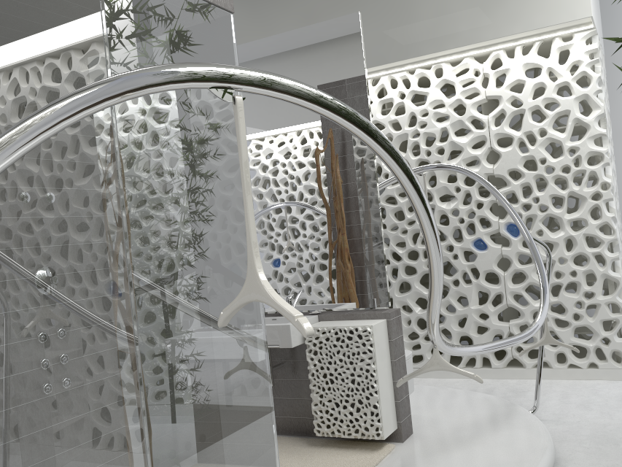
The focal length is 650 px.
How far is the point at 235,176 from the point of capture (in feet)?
9.02

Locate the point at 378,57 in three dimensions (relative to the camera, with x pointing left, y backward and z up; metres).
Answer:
(-0.65, -6.23, 1.69)

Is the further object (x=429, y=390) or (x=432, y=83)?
(x=432, y=83)

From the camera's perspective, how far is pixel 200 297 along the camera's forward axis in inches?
97.1

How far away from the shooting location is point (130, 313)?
7.08 feet

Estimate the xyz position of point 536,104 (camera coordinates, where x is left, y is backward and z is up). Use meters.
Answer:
(-2.07, -5.96, 1.18)

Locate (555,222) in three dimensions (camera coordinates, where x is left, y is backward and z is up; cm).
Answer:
(-264, -700, 12)

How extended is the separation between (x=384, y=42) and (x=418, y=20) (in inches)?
14.6

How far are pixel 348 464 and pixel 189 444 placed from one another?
69.2 inches

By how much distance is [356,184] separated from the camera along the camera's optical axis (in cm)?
439

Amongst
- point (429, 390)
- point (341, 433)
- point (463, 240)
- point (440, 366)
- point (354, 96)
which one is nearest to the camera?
point (440, 366)

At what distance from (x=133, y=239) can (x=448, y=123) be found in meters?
4.74

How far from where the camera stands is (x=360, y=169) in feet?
14.3

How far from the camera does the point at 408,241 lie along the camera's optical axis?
6589 millimetres

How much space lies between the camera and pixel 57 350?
2.33 m

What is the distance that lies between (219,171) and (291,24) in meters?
4.43

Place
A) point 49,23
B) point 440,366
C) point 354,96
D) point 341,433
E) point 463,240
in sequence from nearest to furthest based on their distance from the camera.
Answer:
point 49,23 → point 440,366 → point 341,433 → point 354,96 → point 463,240

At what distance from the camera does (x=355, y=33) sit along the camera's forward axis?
4349mm

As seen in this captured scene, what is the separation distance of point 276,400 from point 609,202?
139 inches

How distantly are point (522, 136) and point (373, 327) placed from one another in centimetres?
298

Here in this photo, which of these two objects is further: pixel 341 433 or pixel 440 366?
pixel 341 433

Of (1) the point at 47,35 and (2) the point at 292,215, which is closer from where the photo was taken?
(1) the point at 47,35

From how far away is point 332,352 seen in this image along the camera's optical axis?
4089 millimetres
